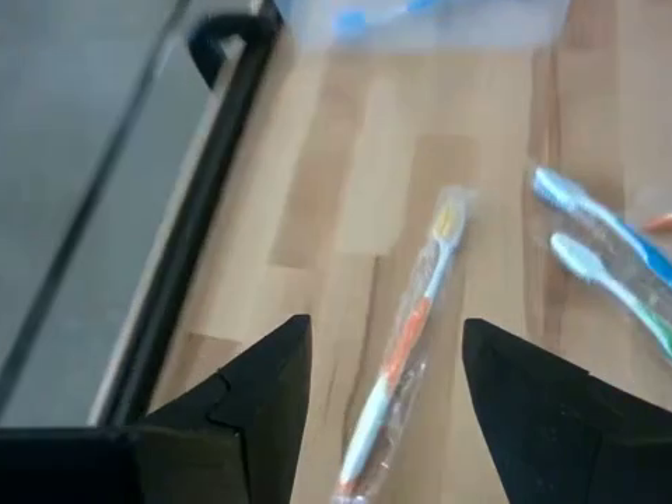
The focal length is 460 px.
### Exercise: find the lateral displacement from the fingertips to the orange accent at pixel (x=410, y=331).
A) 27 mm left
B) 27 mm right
B

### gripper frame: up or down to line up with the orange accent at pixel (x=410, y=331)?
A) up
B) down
B

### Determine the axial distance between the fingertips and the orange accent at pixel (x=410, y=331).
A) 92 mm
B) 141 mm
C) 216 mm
B

